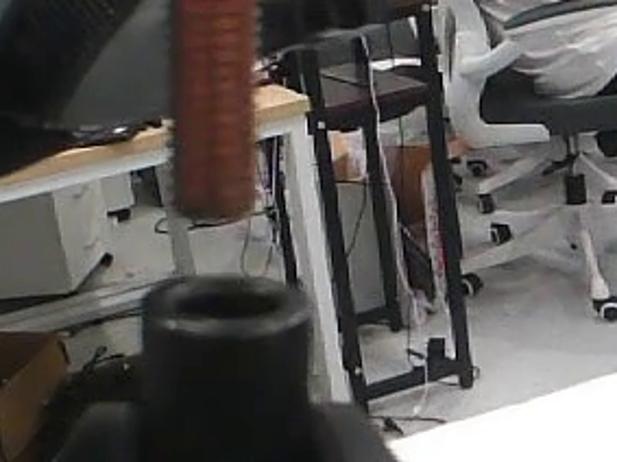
Q1. So how far away from us is the sleeve near (225, 417) in this picture (feet)? Just the number.
A1. 0.3

Q2. Distance from the sleeve near (225, 417) to pixel (541, 1) (feet)? Just the number.
A2. 7.5

Q3. Could you estimate how far pixel (565, 351) is from the camera (feet)? Just the number.
A3. 7.6

Q4. Which is the more faraway one, pixel (206, 356) or pixel (472, 192)?
A4. pixel (472, 192)

